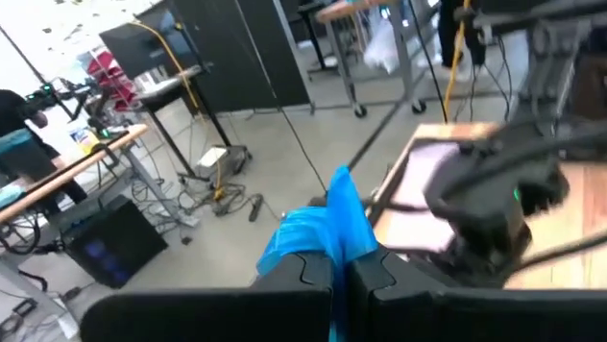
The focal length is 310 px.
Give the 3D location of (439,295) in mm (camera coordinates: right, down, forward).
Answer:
(17, 15, 38)

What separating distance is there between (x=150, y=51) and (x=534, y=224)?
267.4 centimetres

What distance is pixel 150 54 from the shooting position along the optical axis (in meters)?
2.429

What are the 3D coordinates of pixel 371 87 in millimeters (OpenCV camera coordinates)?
(749, -920, 3451)

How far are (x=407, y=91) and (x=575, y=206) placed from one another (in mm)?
2223

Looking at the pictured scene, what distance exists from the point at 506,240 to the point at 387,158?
6.876ft

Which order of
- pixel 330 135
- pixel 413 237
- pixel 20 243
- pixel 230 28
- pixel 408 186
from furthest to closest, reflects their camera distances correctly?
pixel 230 28
pixel 330 135
pixel 20 243
pixel 408 186
pixel 413 237

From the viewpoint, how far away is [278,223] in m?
2.164

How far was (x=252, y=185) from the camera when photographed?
2.719m

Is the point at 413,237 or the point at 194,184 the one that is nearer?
the point at 413,237

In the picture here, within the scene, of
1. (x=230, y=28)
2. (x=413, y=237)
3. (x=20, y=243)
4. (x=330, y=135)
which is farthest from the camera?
(x=230, y=28)

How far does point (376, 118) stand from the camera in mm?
2863

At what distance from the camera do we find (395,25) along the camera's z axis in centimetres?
230.2

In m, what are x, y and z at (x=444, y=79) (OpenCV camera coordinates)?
(1.303, -0.850, 2.871)

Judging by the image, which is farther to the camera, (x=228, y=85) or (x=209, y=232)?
(x=228, y=85)

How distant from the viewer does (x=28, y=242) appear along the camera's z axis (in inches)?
76.36

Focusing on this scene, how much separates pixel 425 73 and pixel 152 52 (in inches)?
96.00

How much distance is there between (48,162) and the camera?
74.02 inches

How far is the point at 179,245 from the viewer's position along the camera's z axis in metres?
2.367

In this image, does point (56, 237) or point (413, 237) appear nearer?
point (413, 237)

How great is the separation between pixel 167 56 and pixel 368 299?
2.838 metres

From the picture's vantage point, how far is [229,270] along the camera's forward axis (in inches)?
76.83

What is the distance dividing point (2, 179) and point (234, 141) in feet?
7.017
